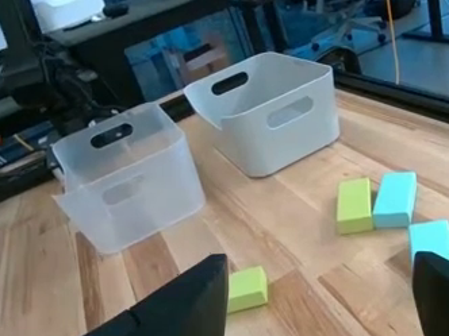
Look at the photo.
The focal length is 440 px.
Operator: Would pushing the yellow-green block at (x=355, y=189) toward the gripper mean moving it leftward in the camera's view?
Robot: yes
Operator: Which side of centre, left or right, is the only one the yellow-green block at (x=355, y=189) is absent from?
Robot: left
